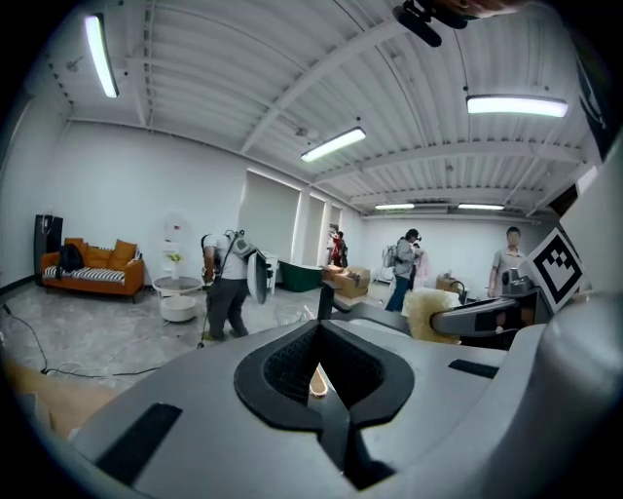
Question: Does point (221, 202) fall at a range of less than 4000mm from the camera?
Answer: Yes

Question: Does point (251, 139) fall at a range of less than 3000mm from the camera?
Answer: Yes

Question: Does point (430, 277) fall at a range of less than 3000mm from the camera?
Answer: No

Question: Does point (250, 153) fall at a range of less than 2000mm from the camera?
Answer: No

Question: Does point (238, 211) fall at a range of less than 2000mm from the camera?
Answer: No

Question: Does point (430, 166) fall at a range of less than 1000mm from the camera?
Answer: No

